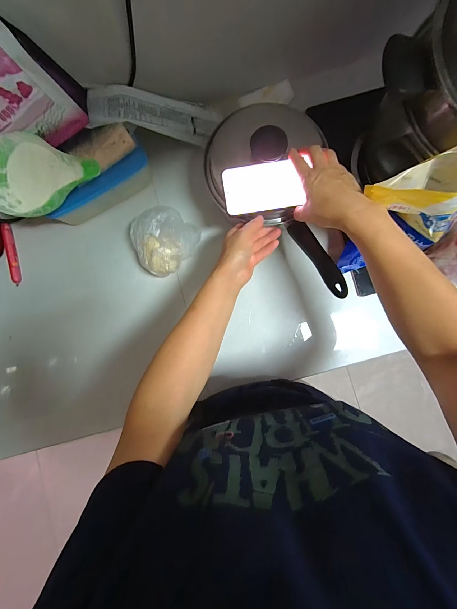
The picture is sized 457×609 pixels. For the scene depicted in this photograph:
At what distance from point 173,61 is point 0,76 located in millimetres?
288

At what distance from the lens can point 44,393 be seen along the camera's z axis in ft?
2.239

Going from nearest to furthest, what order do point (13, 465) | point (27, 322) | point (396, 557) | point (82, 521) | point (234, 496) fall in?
point (396, 557)
point (234, 496)
point (82, 521)
point (27, 322)
point (13, 465)

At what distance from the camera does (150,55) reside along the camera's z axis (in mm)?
475

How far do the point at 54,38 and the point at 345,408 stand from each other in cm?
62.6

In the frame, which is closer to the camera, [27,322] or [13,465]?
[27,322]

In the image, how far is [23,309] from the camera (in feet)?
1.870

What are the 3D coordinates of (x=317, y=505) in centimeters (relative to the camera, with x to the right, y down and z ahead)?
(6.0, 13.7, 18.0)

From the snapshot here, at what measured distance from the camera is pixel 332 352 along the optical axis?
52.1 centimetres

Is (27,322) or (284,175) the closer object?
(284,175)

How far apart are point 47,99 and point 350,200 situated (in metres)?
0.467

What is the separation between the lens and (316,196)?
35.0 centimetres

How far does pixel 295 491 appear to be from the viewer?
19.5cm

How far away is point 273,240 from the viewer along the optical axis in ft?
1.448

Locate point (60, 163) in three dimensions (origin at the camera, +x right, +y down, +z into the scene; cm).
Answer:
(-28.1, -23.7, 44.2)

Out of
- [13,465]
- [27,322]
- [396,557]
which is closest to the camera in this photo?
[396,557]

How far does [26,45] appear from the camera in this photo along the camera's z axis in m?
0.356

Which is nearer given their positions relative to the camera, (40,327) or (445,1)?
(445,1)

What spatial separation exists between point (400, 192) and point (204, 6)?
492 millimetres

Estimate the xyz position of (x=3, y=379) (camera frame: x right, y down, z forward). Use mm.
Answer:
(-515, 172, 603)

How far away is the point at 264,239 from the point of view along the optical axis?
0.447 meters

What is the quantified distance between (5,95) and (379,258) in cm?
56.6

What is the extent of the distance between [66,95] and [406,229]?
56.0 centimetres
